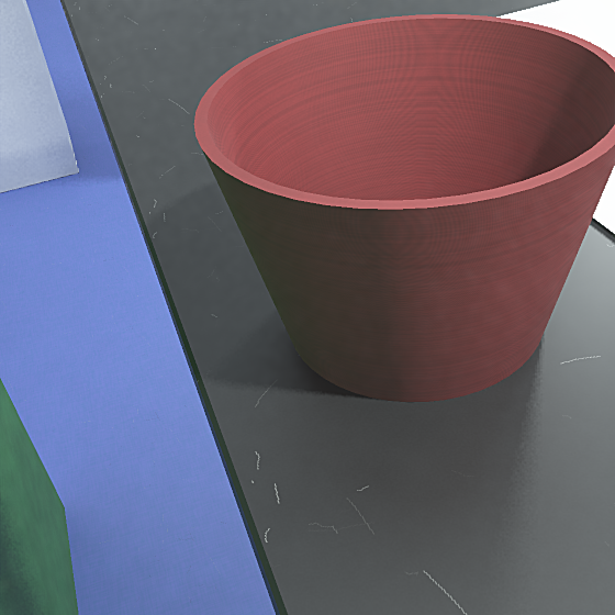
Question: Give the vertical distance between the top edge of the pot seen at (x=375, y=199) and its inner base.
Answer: 0.088 metres

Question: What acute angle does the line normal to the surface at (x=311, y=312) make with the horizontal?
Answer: 12 deg

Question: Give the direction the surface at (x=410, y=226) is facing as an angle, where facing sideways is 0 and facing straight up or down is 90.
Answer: 12 deg

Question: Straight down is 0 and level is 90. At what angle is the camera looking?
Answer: 51 deg

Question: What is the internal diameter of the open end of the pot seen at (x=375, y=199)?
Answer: 0.134 metres

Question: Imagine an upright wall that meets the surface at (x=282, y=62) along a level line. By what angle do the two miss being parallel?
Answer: 12 deg

